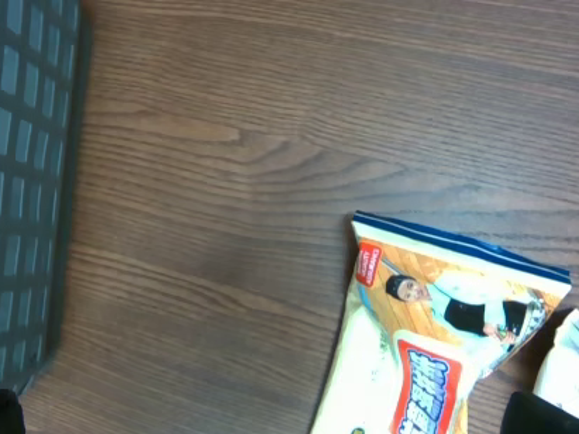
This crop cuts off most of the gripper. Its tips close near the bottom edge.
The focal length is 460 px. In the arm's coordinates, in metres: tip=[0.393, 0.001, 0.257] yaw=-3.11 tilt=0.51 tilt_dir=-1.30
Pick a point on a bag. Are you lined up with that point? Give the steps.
Bag: pixel (451, 300)
Going straight down, the gripper lands at: (297, 312)
Error right in the picture ≈ 0.099 m
Error up in the picture ≈ 0.015 m
Picture right, in the arm's axes = (cos(yaw), sin(yaw)) = (cos(-3.11), sin(-3.11)) = (-1.000, -0.032)
Picture up, in the arm's axes = (-sin(yaw), cos(yaw)) = (0.032, -1.000)
Move = error right * picture right + error up * picture up = 0.099 * (-1.000, -0.032) + 0.015 * (0.032, -1.000) = (-0.099, -0.018) m
New position = tip + move = (0.393, 0.001) + (-0.099, -0.018) = (0.294, -0.017) m
Length of the move = sqrt((-0.099)^2 + (-0.018)^2) = 0.101 m
Lined up (within 0.02 m)? 0.101 >= 0.02, so no
